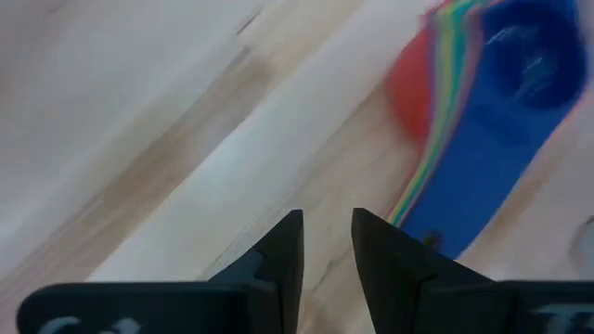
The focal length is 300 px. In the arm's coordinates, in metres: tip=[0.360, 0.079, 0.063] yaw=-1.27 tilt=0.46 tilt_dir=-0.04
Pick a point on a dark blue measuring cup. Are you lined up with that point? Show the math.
Dark blue measuring cup: at (529, 83)
Where the gripper would land: (298, 212)
Offset right in the image: about 0.085 m
Offset up in the image: about 0.055 m
Image right, in the arm's axes = (cos(yaw), sin(yaw)) = (cos(-1.27), sin(-1.27)) = (0.296, -0.955)
Image up, in the arm's axes = (-sin(yaw), cos(yaw)) = (0.955, 0.296)
Move = offset right * image right + offset up * image up = 0.085 * (0.296, -0.955) + 0.055 * (0.955, 0.296) = (0.078, -0.065) m
Goal = tip + move = (0.360, 0.079) + (0.078, -0.065) = (0.438, 0.014) m
Length of the move = sqrt(0.078^2 + (-0.065)^2) = 0.102 m
Lined up (within 0.02 m)? 0.102 >= 0.02, so no
